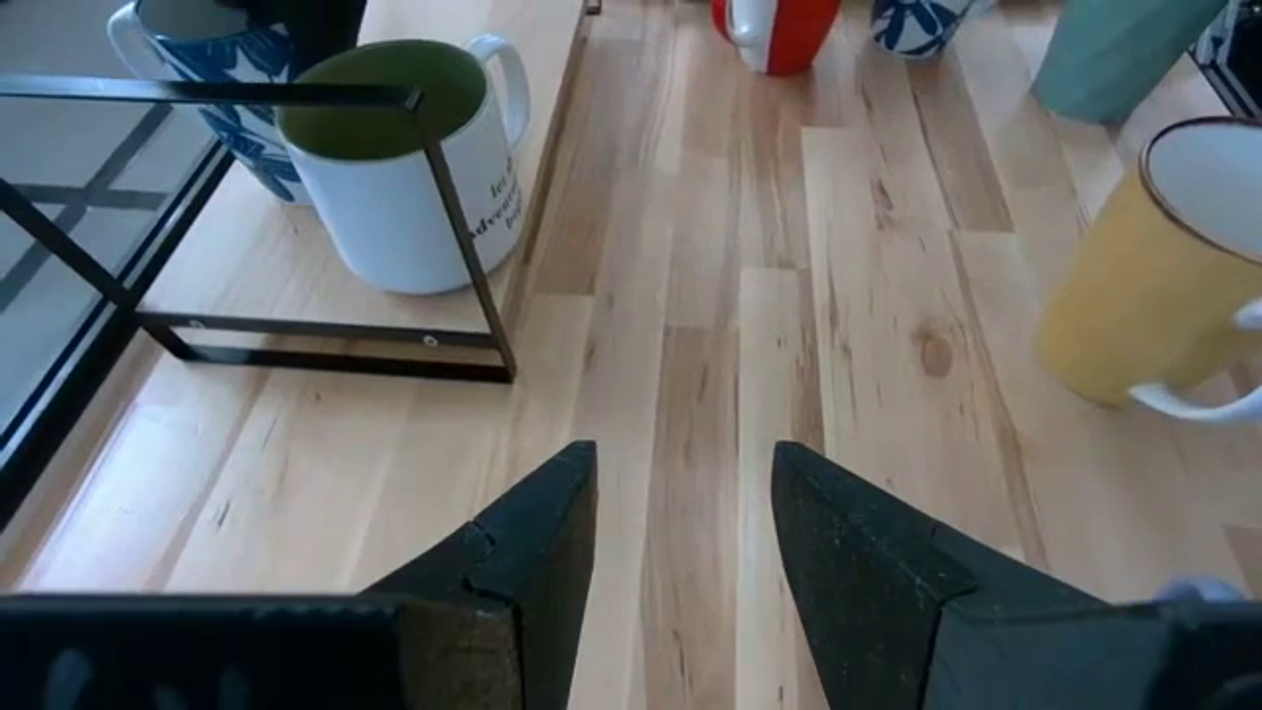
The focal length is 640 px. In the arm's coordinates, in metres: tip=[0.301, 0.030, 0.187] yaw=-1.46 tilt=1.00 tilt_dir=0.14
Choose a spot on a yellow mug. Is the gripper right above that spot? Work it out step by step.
Yellow mug: pixel (1150, 324)
Where the gripper would land: (685, 690)
Error right in the image ~ 0.214 m
Error up in the image ~ 0.133 m
Image right, in the arm's axes = (cos(yaw), sin(yaw)) = (cos(-1.46), sin(-1.46)) = (0.111, -0.994)
Image up, in the arm's axes = (-sin(yaw), cos(yaw)) = (0.994, 0.111)
Move = error right * image right + error up * image up = 0.214 * (0.111, -0.994) + 0.133 * (0.994, 0.111) = (0.156, -0.198) m
Target = tip + move = (0.301, 0.030) + (0.156, -0.198) = (0.457, -0.168) m
Distance to move = sqrt(0.156**2 + (-0.198)**2) = 0.252 m
Lined up (within 0.02 m)? 0.252 >= 0.02, so no
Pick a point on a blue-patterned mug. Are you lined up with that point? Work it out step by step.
Blue-patterned mug: pixel (194, 40)
Where the gripper would land: (685, 690)
Error right in the image ~ -0.203 m
Error up in the image ~ 0.224 m
Image right, in the arm's axes = (cos(yaw), sin(yaw)) = (cos(-1.46), sin(-1.46)) = (0.111, -0.994)
Image up, in the arm's axes = (-sin(yaw), cos(yaw)) = (0.994, 0.111)
Move = error right * image right + error up * image up = -0.203 * (0.111, -0.994) + 0.224 * (0.994, 0.111) = (0.200, 0.227) m
Target = tip + move = (0.301, 0.030) + (0.200, 0.227) = (0.501, 0.257) m
Distance to move = sqrt(0.200**2 + 0.227**2) = 0.303 m
Lined up (within 0.02 m)? 0.303 >= 0.02, so no
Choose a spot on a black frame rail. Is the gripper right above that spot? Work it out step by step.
Black frame rail: pixel (269, 91)
Where the gripper would land: (685, 690)
Error right in the image ~ -0.133 m
Error up in the image ~ 0.147 m
Image right, in the arm's axes = (cos(yaw), sin(yaw)) = (cos(-1.46), sin(-1.46)) = (0.111, -0.994)
Image up, in the arm's axes = (-sin(yaw), cos(yaw)) = (0.994, 0.111)
Move = error right * image right + error up * image up = -0.133 * (0.111, -0.994) + 0.147 * (0.994, 0.111) = (0.131, 0.149) m
Target = tip + move = (0.301, 0.030) + (0.131, 0.149) = (0.432, 0.179) m
Distance to move = sqrt(0.131**2 + 0.149**2) = 0.198 m
Lined up (within 0.02 m)? 0.198 >= 0.02, so no
